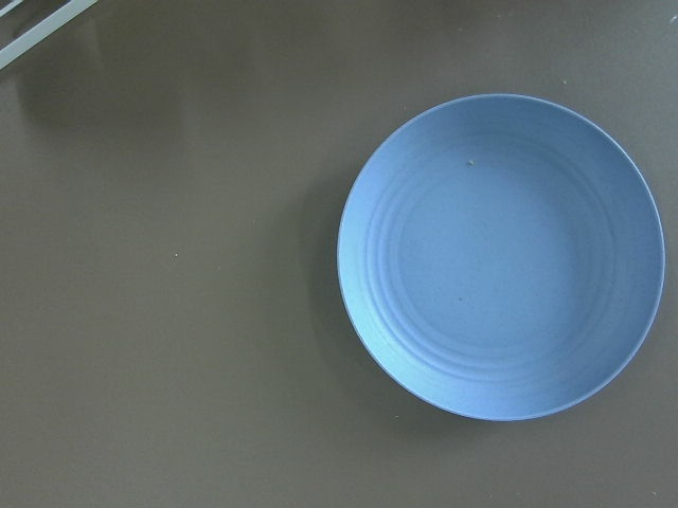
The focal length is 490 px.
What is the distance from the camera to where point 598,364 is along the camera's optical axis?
0.34m

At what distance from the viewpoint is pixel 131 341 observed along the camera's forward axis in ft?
1.19

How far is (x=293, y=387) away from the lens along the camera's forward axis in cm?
36.1

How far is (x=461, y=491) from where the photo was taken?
0.36 metres

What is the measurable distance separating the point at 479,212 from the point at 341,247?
0.11 m

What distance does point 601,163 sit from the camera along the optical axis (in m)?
0.35

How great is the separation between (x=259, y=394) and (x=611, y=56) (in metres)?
0.36

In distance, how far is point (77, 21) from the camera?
37.1cm

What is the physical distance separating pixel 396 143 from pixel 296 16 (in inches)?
5.03

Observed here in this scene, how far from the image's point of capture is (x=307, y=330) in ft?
1.19

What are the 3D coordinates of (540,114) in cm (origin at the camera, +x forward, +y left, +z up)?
(35.1, -14.3, 10.1)

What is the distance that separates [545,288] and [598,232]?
0.06m

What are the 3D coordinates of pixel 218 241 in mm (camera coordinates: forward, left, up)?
(366, 89, 11)

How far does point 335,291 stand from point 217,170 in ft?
0.41

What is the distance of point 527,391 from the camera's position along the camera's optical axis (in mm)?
346

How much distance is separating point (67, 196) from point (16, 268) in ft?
0.21

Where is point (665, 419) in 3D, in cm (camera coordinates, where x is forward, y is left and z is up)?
(35.8, -23.9, -11.9)

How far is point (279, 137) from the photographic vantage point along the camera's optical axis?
0.37 meters
